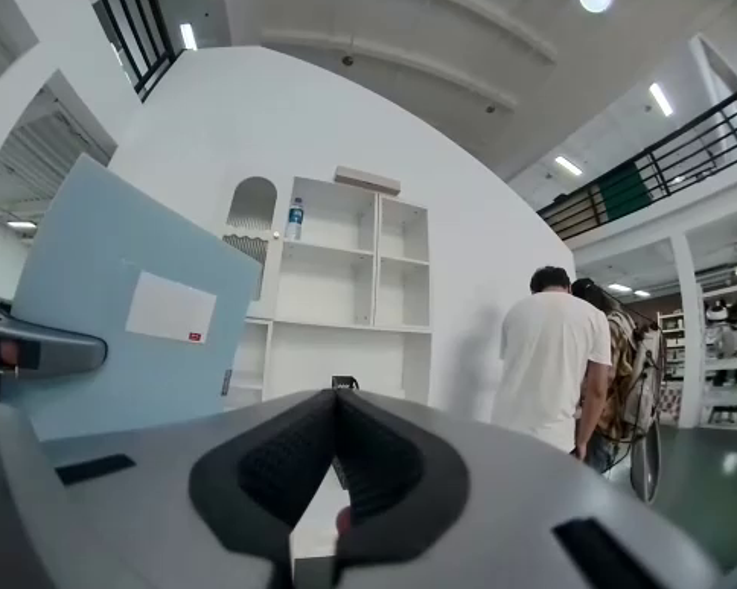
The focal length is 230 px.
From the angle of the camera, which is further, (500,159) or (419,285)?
(500,159)

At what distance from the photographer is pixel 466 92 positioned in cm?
316.1

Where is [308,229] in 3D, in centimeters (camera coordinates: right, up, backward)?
(-30.5, 33.7, -111.9)

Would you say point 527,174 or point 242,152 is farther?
point 527,174

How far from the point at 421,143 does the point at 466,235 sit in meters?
0.758

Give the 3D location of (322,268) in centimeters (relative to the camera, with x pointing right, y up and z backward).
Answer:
(-23.1, 13.0, -112.5)

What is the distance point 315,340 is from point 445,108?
474.2 cm

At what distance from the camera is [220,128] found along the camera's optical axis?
1033mm

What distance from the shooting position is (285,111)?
118.2cm

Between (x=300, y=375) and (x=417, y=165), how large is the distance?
1.504m

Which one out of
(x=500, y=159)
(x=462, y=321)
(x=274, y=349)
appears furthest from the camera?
(x=500, y=159)

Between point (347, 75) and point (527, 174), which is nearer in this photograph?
point (347, 75)

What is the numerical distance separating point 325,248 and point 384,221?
48.9 centimetres

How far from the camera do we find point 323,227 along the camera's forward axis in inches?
45.20

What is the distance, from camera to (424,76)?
2.949m

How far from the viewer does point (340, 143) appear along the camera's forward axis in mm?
1270

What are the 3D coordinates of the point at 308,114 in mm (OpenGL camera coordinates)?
(-369, 1188, -1231)

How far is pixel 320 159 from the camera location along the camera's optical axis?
1.208 m

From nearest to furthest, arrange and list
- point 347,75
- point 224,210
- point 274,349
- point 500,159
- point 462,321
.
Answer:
point 224,210
point 274,349
point 462,321
point 347,75
point 500,159

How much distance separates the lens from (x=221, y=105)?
105.5 cm

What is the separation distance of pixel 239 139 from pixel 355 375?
4.921 feet

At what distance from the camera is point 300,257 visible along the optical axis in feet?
3.442

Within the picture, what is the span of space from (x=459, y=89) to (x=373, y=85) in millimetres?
1525
